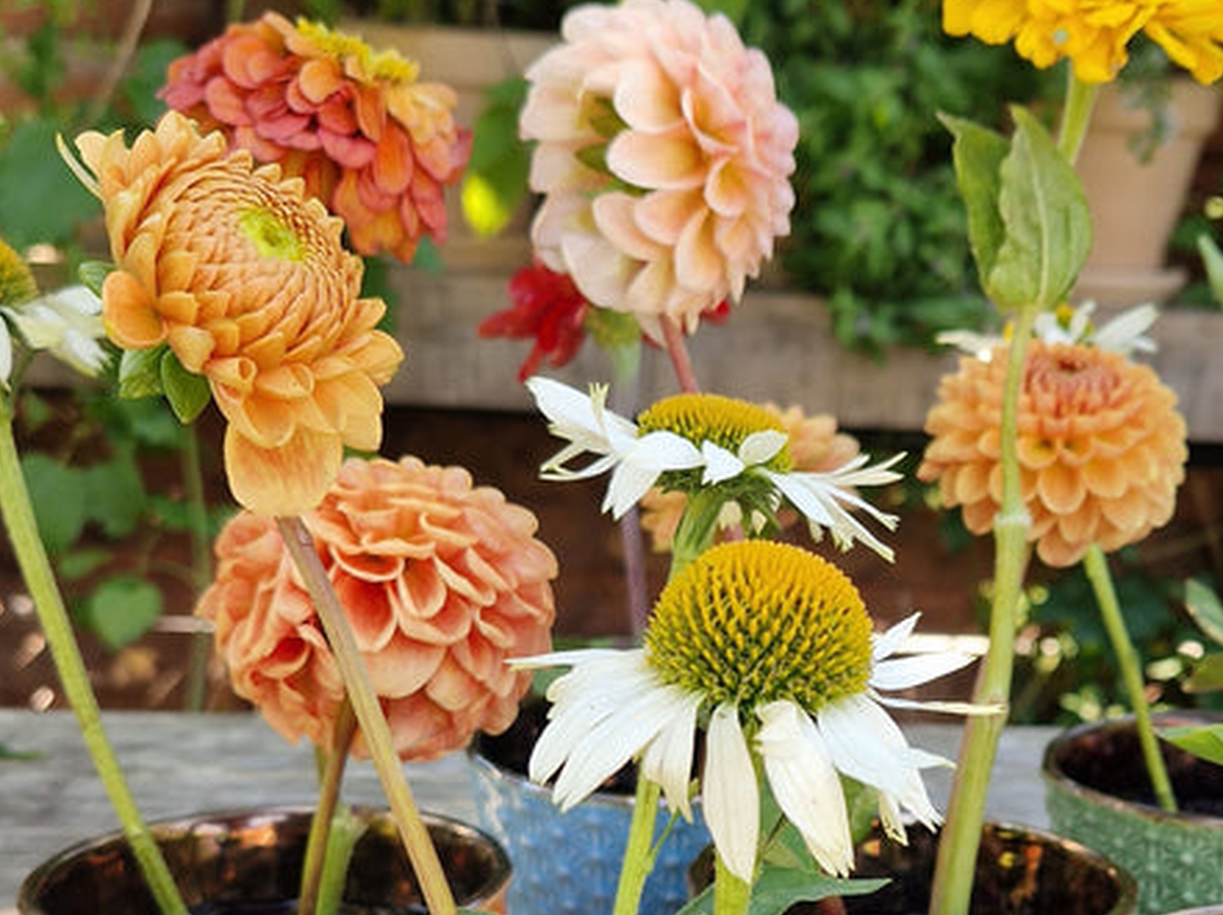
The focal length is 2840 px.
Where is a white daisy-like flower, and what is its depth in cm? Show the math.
Position in the image: (755, 702)
Endpoints: (550, 708), (977, 652)
Size in pixels = √((977 − 550)² + (708 − 652)²) = 431 px
Real size ≈ 7.7 cm
Depth = focal length × real size ÷ size in pixels = 2840 × 7.7 ÷ 431 = 50.7 cm
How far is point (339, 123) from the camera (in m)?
0.684
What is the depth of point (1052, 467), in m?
0.730
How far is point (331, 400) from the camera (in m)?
0.539
